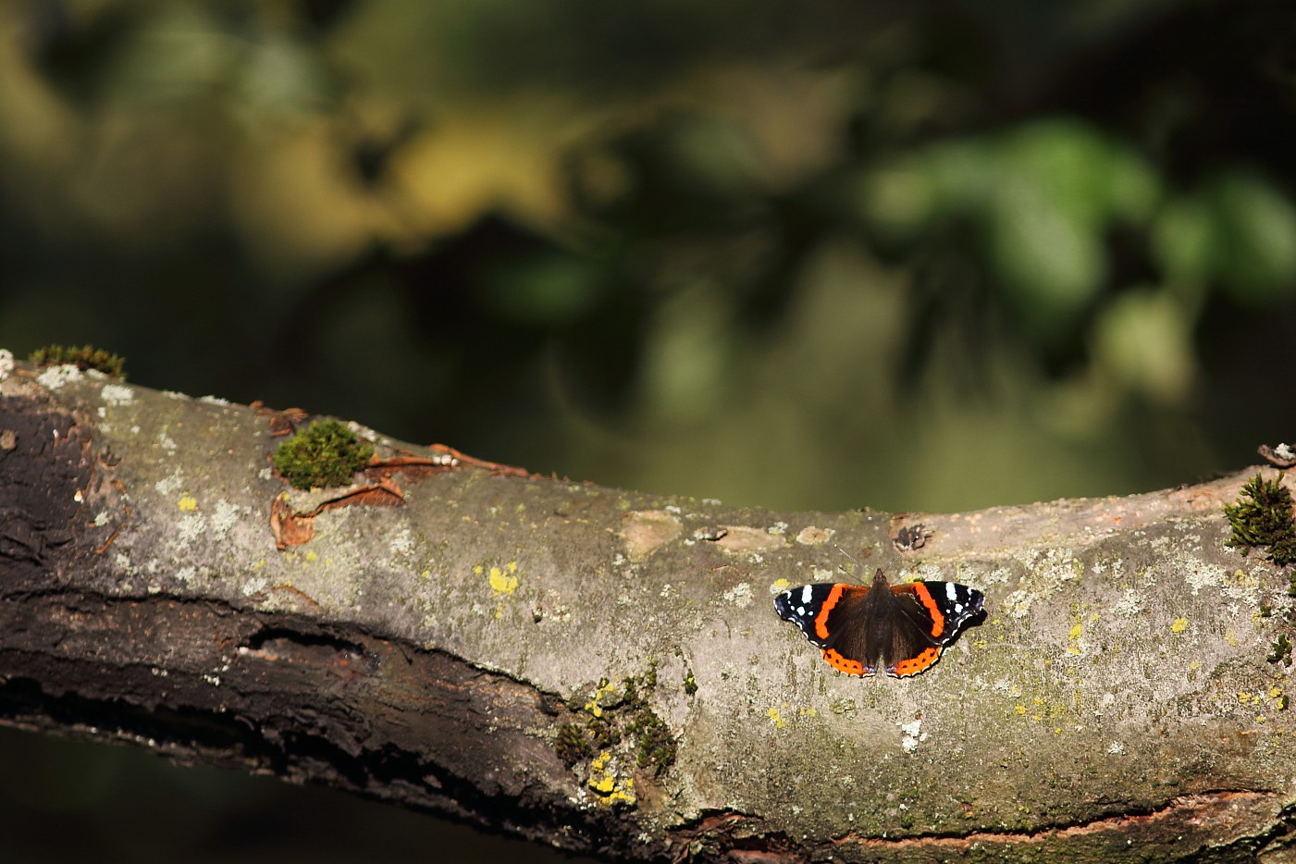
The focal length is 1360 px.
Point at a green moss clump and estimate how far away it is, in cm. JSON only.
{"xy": [620, 724], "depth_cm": 38.7}
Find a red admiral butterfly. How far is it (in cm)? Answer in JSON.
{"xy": [880, 622], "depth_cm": 36.0}
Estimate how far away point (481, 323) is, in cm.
52.4
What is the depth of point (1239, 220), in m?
0.469
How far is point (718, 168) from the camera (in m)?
0.521
